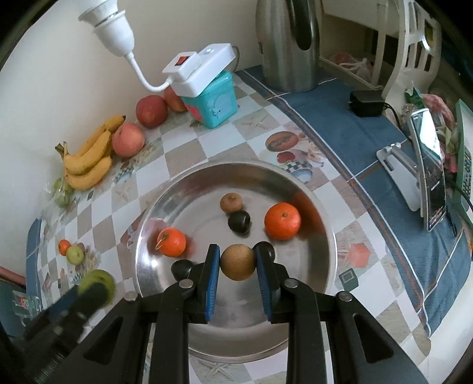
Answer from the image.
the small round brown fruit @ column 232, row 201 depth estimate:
8.4 inches
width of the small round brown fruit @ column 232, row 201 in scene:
1.1 inches
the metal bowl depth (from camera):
6.5 inches
